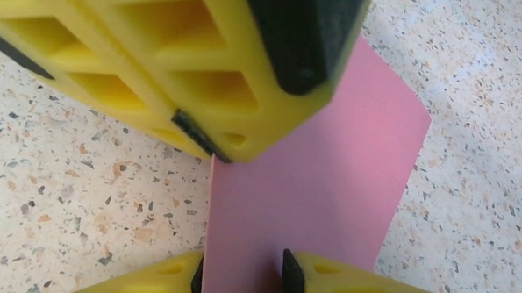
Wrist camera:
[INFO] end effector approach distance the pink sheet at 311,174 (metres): 0.03
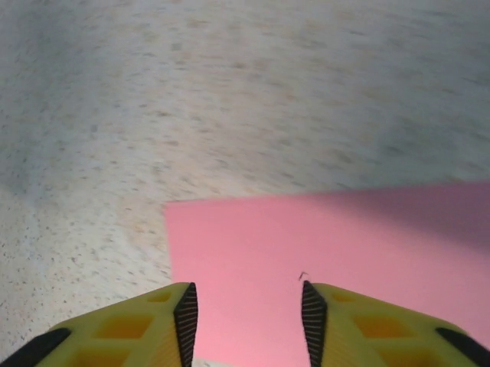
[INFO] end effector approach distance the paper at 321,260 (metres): 0.04
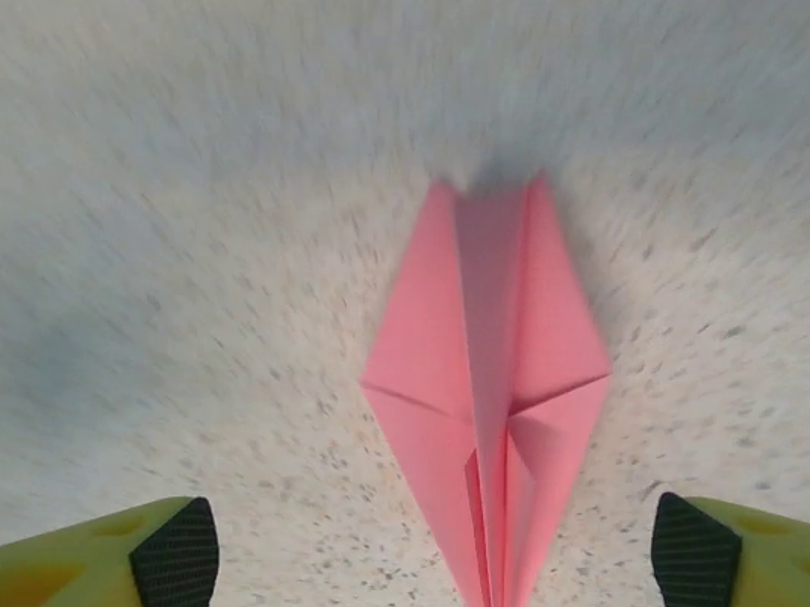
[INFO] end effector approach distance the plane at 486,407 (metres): 0.13
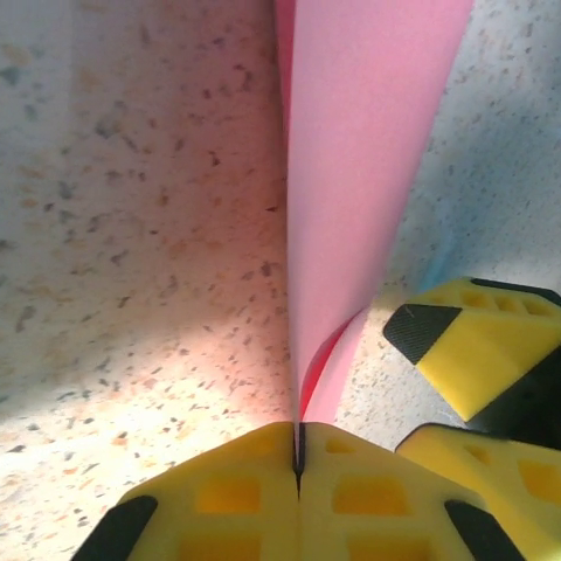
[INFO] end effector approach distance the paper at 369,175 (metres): 0.06
